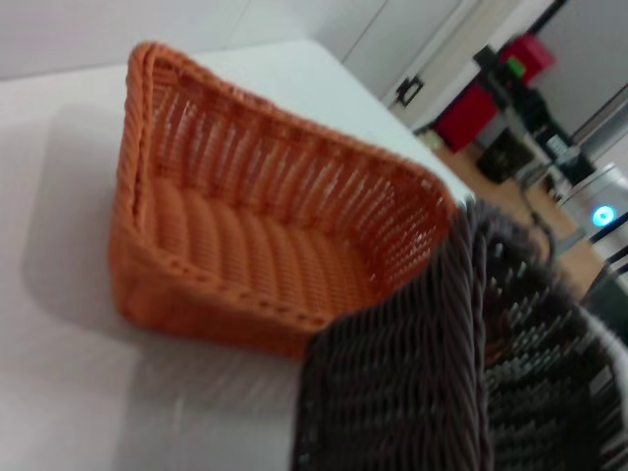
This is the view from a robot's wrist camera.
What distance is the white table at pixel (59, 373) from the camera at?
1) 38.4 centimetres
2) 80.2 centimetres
1)
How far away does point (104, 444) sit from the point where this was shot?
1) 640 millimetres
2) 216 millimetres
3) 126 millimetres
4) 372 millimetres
4)
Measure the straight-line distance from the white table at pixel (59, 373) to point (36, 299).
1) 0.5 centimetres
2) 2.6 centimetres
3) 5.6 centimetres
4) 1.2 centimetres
3)
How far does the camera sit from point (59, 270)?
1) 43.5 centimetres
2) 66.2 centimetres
1)
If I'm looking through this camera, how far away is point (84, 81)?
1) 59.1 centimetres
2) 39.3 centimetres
1)
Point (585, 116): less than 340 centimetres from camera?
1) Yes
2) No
1)
